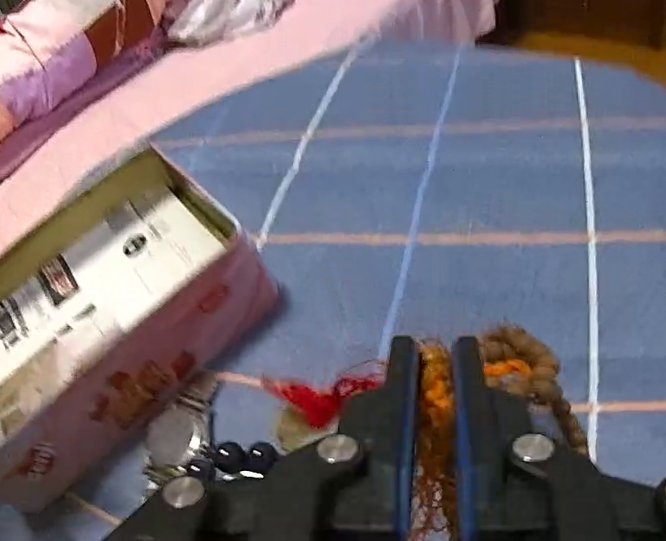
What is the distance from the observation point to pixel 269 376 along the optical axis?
23.4 centimetres

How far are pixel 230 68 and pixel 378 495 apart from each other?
2.920ft

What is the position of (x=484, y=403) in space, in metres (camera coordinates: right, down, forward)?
(0.029, 0.027, 0.094)

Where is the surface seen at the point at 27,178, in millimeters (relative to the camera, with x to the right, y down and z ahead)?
(-598, -156, 820)

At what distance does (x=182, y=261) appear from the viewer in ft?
0.98

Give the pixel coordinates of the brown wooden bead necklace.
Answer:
[524,362]

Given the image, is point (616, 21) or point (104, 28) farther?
point (616, 21)

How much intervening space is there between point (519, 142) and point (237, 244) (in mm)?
174

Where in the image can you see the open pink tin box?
[117,321]

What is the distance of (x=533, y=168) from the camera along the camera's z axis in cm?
26.0

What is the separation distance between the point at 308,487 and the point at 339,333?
0.527ft

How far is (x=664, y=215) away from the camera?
0.689ft

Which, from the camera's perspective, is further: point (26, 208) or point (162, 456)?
point (26, 208)

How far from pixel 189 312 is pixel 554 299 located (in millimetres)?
168

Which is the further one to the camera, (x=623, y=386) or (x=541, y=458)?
(x=623, y=386)

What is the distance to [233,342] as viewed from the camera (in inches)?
9.97

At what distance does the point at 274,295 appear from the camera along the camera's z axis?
25.9cm

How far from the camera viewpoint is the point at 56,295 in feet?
1.02

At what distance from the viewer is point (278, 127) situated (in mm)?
358
